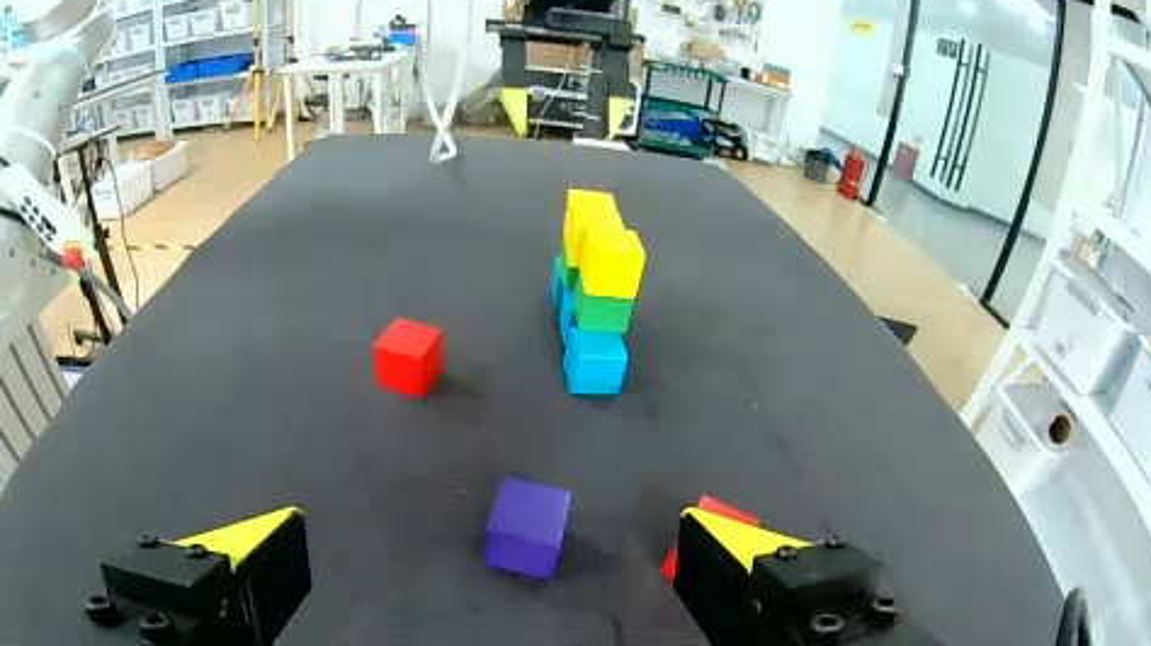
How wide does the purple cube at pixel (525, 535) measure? Something like 29 millimetres.
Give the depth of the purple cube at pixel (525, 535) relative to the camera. Around 189 millimetres.
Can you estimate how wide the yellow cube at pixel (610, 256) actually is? 34 millimetres
